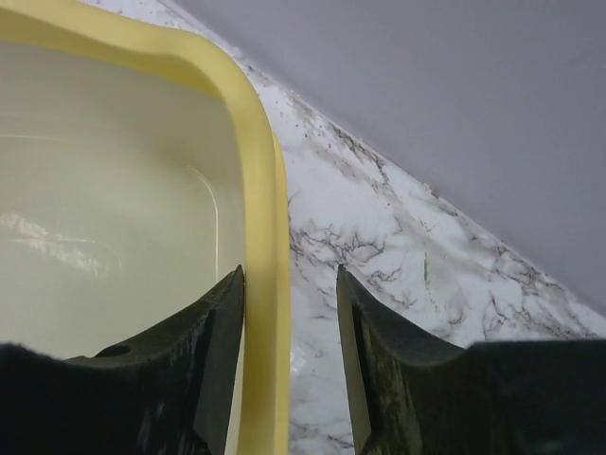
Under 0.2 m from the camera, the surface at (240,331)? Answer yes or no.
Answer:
Yes
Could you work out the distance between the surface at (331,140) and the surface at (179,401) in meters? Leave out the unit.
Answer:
0.284
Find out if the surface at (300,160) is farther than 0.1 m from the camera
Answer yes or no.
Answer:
Yes
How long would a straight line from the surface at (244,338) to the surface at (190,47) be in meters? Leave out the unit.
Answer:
0.115
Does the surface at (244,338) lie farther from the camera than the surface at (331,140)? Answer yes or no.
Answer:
No
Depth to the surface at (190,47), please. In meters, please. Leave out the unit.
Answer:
0.147
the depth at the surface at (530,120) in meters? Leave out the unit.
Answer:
0.240
